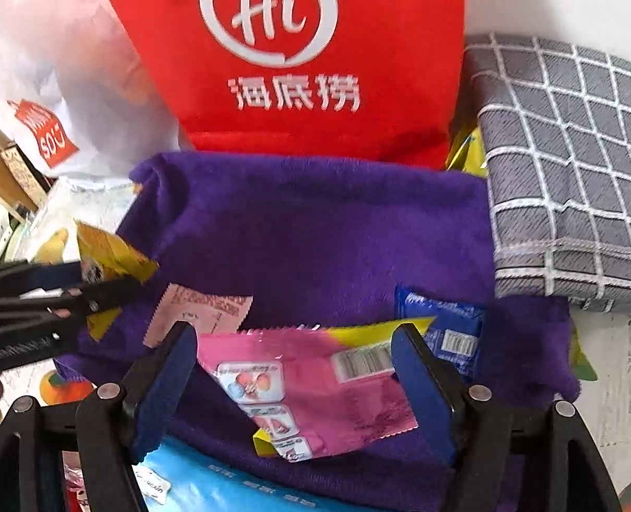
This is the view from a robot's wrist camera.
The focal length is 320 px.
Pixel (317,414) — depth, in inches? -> About 4.9 inches
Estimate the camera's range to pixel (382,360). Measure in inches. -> About 5.1 inches
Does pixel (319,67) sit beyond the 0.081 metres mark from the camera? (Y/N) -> Y
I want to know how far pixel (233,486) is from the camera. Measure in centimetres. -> About 11.9 centimetres
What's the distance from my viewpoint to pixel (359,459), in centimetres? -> About 16.0 centimetres
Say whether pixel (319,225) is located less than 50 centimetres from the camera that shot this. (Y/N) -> Y
